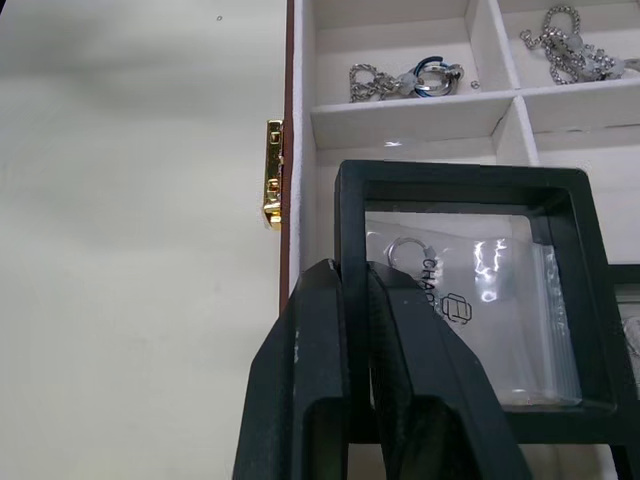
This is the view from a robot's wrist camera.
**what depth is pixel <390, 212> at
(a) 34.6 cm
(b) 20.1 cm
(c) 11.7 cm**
(c)

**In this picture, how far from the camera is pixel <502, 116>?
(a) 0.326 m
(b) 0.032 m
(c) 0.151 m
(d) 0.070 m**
(c)

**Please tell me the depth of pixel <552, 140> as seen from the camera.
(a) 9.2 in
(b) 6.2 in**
(b)

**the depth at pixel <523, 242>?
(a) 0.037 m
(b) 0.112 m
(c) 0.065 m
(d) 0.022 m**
(b)

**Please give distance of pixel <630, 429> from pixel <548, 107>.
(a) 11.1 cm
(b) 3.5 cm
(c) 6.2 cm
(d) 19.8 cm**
(a)

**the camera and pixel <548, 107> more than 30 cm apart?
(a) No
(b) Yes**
(a)

